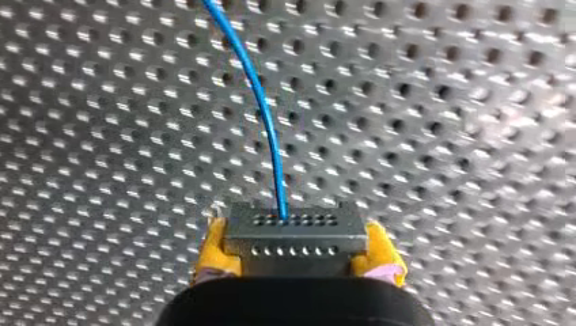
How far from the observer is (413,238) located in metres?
0.257

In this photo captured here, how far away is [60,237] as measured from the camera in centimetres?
30.3

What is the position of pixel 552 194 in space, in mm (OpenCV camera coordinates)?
(148, 11, 231)

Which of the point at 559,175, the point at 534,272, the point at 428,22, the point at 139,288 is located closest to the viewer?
the point at 428,22

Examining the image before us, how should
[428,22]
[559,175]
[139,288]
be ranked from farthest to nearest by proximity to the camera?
[139,288]
[559,175]
[428,22]

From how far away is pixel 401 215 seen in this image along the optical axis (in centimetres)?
25.1

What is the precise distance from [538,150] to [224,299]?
205mm

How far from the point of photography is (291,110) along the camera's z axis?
0.772ft

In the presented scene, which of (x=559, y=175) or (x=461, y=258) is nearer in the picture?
(x=559, y=175)

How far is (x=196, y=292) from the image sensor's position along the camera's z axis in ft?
0.295

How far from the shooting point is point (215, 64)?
0.231 m

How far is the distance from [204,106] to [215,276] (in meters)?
0.142

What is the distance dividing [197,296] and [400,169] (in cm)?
17.5

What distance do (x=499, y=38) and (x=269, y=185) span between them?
0.487 ft

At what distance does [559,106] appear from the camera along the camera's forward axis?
212 millimetres

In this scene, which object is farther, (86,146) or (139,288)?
(139,288)

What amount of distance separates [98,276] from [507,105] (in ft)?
0.989

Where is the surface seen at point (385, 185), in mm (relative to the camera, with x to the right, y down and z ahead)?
(57, 7, 246)

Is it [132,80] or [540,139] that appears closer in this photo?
[540,139]

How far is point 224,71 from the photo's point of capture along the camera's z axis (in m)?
0.232

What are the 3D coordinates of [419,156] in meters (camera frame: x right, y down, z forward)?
(0.074, -0.010, 0.235)

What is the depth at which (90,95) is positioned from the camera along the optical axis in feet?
0.826

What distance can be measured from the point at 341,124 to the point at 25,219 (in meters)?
0.242
